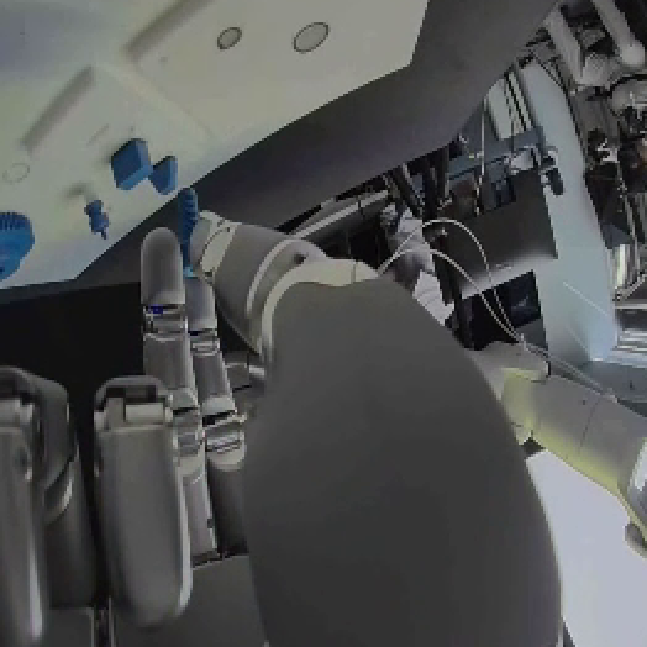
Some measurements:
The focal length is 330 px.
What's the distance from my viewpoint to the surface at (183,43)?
roughly 0.123 m
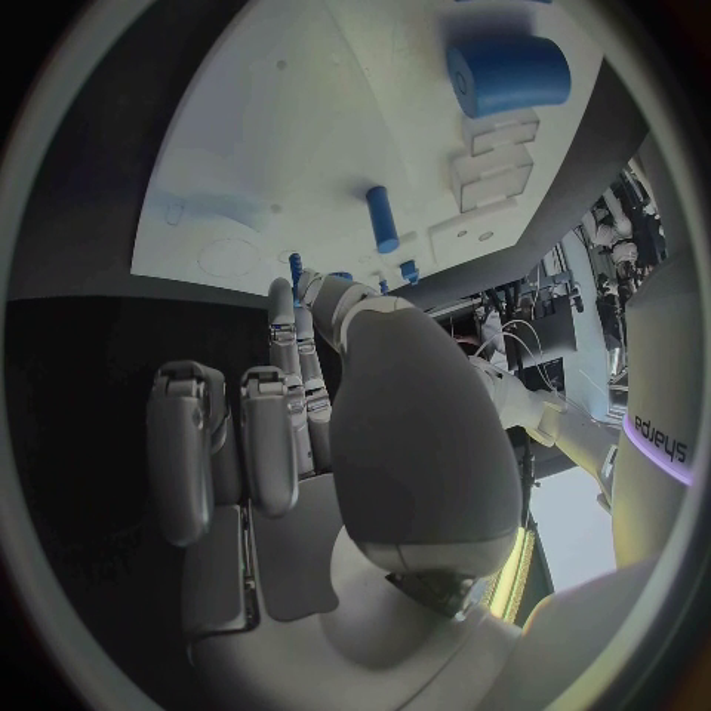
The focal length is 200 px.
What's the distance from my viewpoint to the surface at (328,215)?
roughly 0.158 m
